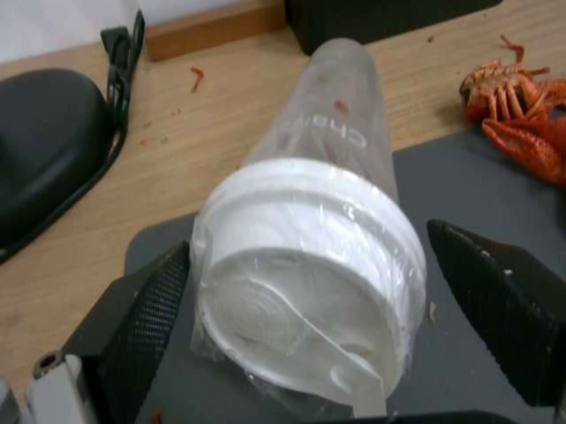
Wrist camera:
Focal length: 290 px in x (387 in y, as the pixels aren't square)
3D distance between the spot at pixel x=95, y=217 and the spot at pixel x=420, y=99 (m) = 0.287
the spot at pixel x=184, y=184 depth (from camera) (m) = 0.239
depth to the spot at pixel x=381, y=42 (m) = 0.309
the spot at pixel x=142, y=79 camera range (m) = 0.320
farther object (the spot at pixel x=302, y=42 | the spot at pixel x=95, y=217) = spot at pixel x=302, y=42
Euclidean the spot at pixel x=38, y=33–the spot at pixel x=302, y=42 (m) = 0.294
measured depth of the spot at pixel x=38, y=33 (m) = 0.319
3D dist the spot at pixel x=142, y=79 to the spot at pixel x=184, y=184 (m) = 0.144
